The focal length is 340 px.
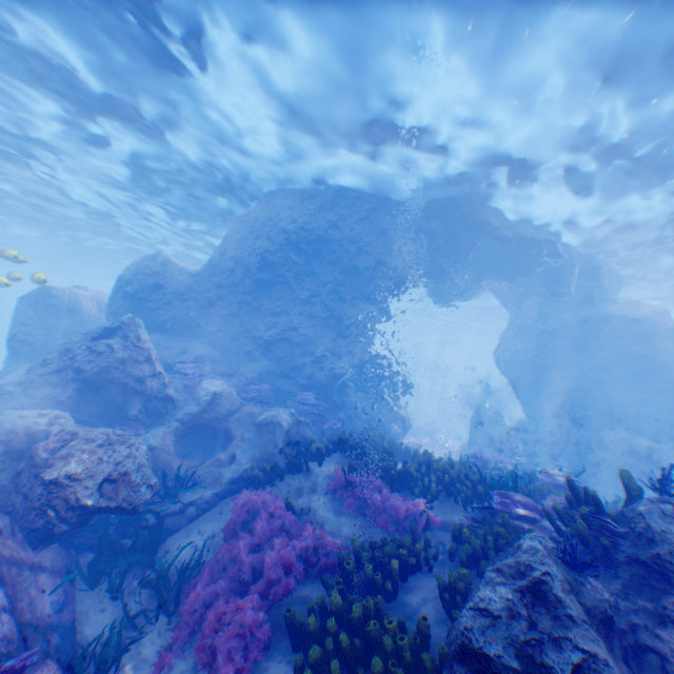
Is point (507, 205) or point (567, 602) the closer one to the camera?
point (567, 602)

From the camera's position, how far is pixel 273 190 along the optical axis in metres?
16.8

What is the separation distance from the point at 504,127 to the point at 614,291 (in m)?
17.0

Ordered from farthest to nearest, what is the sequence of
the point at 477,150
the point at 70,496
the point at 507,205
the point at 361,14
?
the point at 507,205
the point at 477,150
the point at 361,14
the point at 70,496

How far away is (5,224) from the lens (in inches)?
1156

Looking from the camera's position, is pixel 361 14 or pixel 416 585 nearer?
pixel 416 585

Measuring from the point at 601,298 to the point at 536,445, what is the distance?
383 inches

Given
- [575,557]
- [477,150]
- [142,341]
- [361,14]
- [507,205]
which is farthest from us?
[507,205]

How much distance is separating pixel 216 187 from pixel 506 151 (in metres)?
13.5

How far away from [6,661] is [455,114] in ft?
48.1

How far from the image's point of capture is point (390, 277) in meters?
15.7

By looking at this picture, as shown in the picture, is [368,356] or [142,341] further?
[368,356]

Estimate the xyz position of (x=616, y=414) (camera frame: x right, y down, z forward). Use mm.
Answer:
(15090, 4177, 18188)

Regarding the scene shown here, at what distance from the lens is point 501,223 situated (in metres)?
15.6

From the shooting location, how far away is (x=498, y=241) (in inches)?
627

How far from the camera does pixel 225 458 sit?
9883 millimetres

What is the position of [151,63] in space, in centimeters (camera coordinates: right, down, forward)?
(-562, -826, 1019)

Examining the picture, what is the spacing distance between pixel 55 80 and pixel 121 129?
2.35 m

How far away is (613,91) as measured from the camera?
9.05 meters

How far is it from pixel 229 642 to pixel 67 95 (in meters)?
17.0

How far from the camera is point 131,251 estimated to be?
107 feet

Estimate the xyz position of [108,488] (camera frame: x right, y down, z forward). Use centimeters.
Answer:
(-406, 269, 600)

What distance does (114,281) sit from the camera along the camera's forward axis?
172 ft
